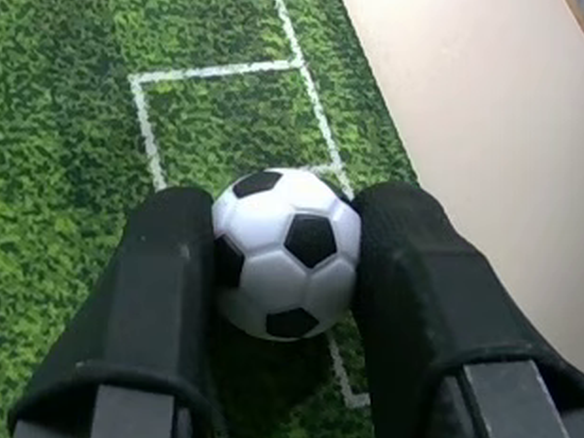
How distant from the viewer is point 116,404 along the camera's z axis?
0.192ft

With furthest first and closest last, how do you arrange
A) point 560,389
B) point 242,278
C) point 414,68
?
1. point 414,68
2. point 242,278
3. point 560,389

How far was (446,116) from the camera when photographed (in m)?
0.129

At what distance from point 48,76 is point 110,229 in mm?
27

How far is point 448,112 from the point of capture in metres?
0.129

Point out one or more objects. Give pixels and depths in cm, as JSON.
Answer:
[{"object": "soccer ball", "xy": [284, 253], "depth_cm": 8.4}]

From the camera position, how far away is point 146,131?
111 mm

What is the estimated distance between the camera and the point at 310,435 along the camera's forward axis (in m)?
0.099

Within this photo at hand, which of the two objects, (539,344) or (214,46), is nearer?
(539,344)

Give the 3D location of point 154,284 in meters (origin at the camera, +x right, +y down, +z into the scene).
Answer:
(-0.013, 0.006, 0.071)

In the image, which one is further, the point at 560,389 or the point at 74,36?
the point at 74,36

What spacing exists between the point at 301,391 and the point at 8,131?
0.183 ft

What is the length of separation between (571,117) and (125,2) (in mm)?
80

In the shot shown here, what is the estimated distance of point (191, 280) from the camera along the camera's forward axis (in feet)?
0.241

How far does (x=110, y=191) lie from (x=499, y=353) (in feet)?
0.203

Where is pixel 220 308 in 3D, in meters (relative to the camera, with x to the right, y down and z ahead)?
(-0.009, 0.011, 0.092)

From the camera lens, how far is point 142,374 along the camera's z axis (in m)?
0.060

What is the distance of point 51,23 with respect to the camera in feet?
0.379
